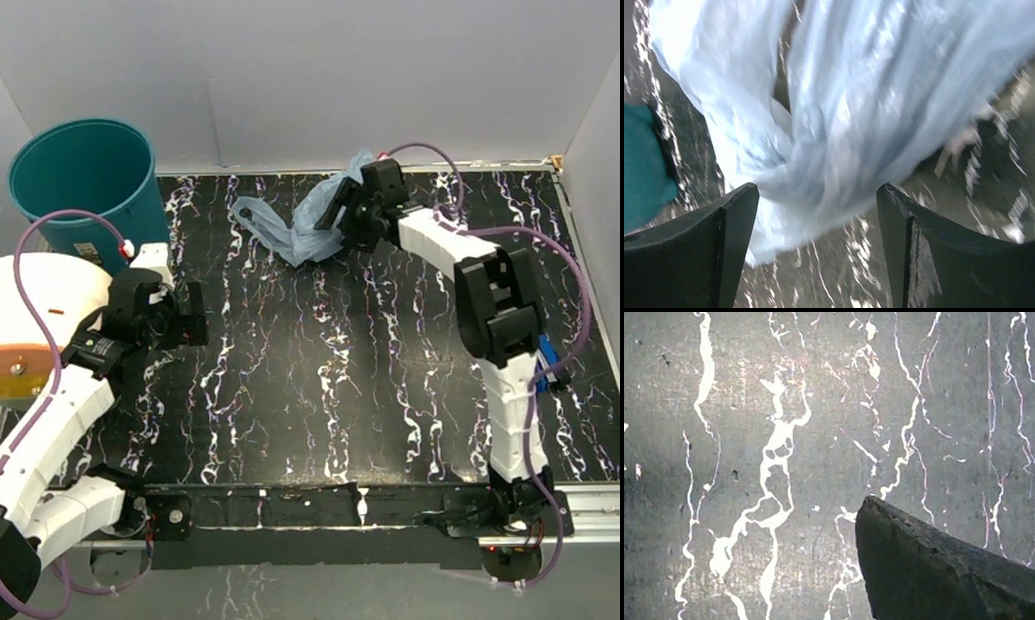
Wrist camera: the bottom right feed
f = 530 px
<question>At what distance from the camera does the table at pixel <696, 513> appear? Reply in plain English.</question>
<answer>Its depth is about 27.4 centimeters.</answer>
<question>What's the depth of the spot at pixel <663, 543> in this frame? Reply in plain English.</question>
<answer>I'd estimate 26.9 centimeters.</answer>
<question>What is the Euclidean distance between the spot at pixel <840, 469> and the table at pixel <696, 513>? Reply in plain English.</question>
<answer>Close to 8.2 centimeters.</answer>
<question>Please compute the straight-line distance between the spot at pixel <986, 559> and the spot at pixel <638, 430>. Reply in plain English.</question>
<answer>I get 20.3 centimeters.</answer>
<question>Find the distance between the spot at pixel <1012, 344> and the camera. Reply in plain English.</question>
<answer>Depth: 32.8 centimeters.</answer>
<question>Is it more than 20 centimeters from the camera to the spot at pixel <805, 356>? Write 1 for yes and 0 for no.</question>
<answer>1</answer>
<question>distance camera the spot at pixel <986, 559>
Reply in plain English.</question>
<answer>Looks like 10.7 centimeters.</answer>
